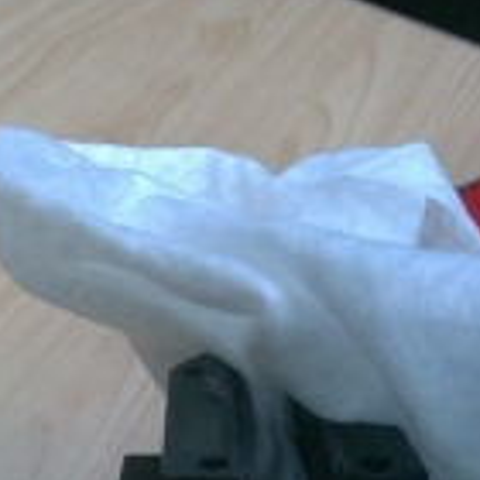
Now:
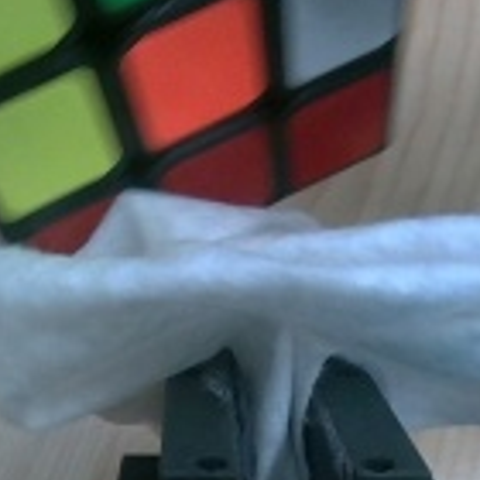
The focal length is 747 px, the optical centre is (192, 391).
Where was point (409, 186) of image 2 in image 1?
out of view
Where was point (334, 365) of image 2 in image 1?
moved
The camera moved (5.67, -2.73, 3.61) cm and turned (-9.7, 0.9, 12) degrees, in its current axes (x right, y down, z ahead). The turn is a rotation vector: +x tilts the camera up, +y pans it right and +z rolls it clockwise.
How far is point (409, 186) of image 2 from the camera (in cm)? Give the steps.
Same point in image 1: out of view, so can't triangulate
Estimated depth: about 22.5 cm
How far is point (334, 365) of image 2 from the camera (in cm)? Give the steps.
Same point in image 1: it moved, so can't triangulate
Estimated depth: about 9.6 cm
